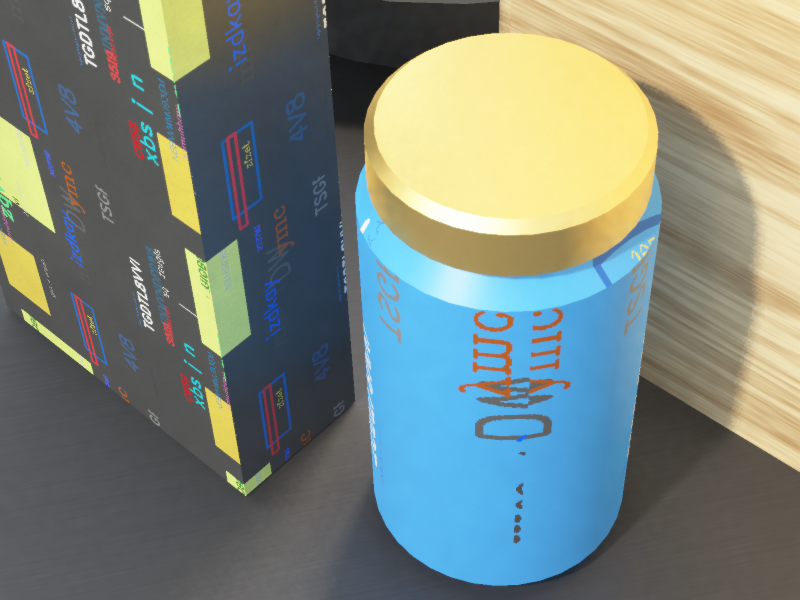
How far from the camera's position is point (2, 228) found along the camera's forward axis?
403 millimetres

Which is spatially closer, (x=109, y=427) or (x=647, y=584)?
(x=647, y=584)

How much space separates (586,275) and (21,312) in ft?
0.624

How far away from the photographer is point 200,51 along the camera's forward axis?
29.4 cm

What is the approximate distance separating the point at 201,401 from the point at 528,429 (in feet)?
0.295

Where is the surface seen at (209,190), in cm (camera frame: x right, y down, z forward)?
(-3.8, -2.2, 31.8)

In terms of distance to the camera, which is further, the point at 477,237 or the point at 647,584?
the point at 647,584

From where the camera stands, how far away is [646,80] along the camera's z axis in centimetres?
34.8

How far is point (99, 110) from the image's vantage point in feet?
1.059

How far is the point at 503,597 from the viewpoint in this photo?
14.71 inches

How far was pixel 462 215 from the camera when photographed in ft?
0.938

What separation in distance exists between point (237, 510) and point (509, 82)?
5.46 inches

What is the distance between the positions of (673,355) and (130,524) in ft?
0.460

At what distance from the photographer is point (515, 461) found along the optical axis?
13.08 inches

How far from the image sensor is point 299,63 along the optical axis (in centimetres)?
31.9

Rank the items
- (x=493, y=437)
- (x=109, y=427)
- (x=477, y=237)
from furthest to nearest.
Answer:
(x=109, y=427) > (x=493, y=437) > (x=477, y=237)

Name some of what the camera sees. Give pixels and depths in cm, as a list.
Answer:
- jar [505,300]: 29.6 cm

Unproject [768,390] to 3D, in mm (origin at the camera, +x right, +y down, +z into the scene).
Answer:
(88, 22, 384)
